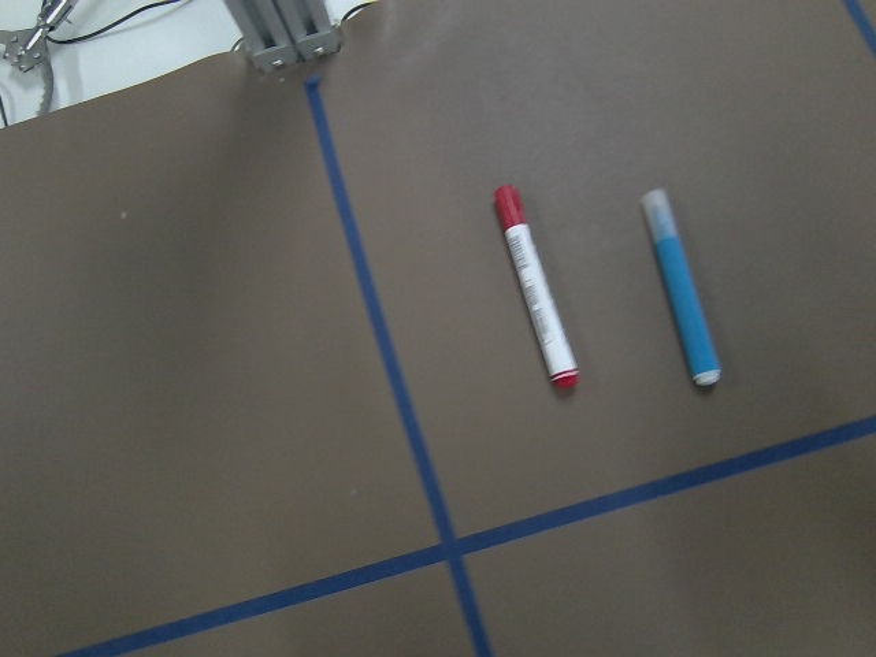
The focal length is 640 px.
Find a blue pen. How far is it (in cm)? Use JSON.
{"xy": [691, 325], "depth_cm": 39.9}
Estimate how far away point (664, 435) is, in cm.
39.2
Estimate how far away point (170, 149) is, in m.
0.485
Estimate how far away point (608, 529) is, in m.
0.381
